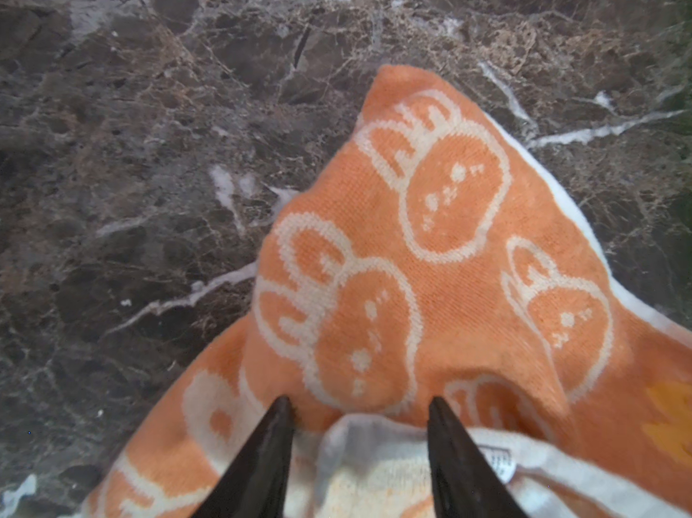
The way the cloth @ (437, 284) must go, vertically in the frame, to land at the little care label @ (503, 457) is down.
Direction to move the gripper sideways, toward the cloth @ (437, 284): right.
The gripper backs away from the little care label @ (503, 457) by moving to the left.
